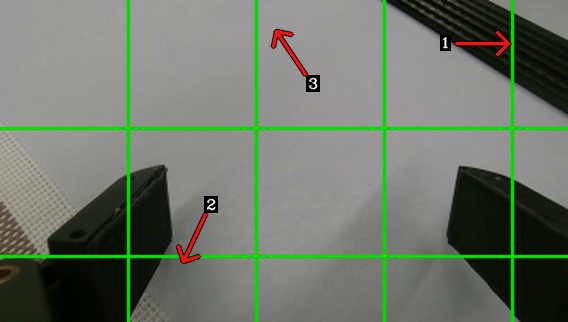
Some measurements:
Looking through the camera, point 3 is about 14.6 cm away.
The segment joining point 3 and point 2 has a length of 10.2 cm.
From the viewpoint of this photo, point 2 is 9.9 cm away.
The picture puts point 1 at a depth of 14.5 cm.
